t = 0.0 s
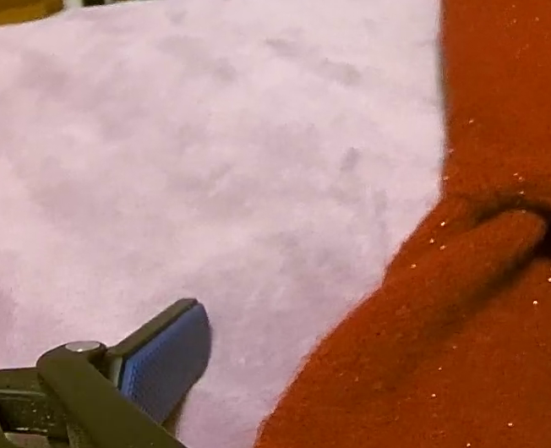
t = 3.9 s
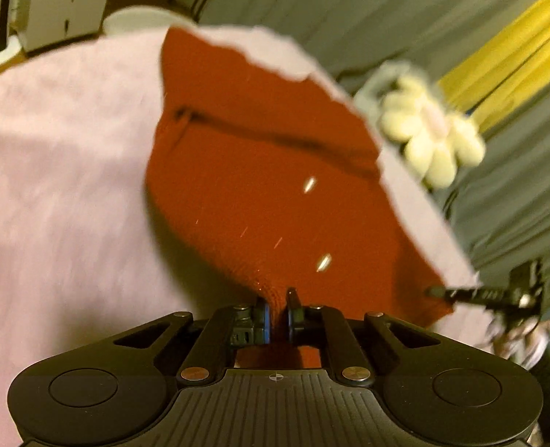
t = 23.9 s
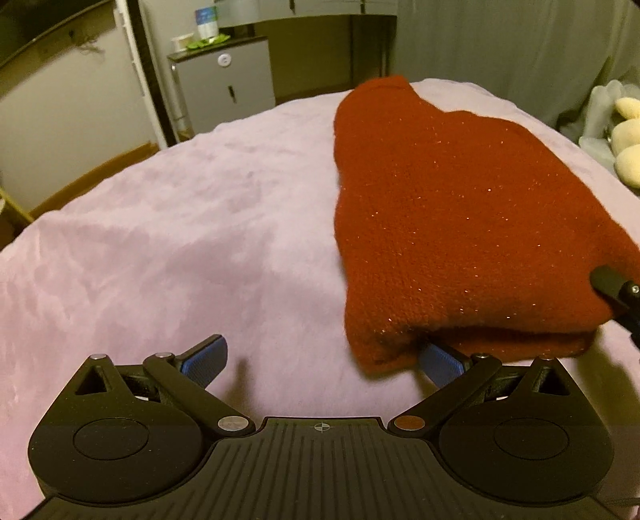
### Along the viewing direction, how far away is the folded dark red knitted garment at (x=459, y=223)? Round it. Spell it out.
Fifteen centimetres

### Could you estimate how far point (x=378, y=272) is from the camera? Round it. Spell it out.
Fifteen centimetres

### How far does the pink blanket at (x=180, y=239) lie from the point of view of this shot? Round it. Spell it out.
Twenty-four centimetres

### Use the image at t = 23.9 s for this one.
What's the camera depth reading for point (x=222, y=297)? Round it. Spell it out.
Twenty-one centimetres

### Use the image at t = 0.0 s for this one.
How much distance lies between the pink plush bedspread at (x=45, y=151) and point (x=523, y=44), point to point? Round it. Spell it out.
Eighteen centimetres

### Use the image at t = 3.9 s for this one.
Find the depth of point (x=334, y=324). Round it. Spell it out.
Nine centimetres

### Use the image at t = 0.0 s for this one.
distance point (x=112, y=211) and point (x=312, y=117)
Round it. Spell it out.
Eight centimetres

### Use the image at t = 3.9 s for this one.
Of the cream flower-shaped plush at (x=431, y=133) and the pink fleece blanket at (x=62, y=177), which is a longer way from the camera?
The cream flower-shaped plush

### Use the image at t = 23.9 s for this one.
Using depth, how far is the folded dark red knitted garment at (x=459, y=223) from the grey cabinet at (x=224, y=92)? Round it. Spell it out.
One hundred twenty-four centimetres

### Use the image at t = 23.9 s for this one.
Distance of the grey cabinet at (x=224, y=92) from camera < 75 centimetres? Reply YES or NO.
NO

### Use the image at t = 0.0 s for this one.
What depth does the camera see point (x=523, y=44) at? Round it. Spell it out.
Twenty-one centimetres

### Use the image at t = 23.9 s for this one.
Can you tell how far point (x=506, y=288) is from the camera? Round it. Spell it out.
Thirteen centimetres

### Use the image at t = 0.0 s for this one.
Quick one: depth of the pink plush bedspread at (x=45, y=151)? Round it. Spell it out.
Twenty-two centimetres

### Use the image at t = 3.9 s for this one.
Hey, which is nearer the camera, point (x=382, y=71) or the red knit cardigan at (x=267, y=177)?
The red knit cardigan at (x=267, y=177)

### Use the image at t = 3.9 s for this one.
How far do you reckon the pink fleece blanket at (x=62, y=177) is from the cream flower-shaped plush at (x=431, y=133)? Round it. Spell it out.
One hundred fourteen centimetres

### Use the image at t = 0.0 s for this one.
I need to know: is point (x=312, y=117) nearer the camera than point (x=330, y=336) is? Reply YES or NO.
NO

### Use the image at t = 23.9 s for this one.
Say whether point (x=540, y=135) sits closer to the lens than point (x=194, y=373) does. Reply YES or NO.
NO

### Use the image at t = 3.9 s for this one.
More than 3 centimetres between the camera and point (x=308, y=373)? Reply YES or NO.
YES

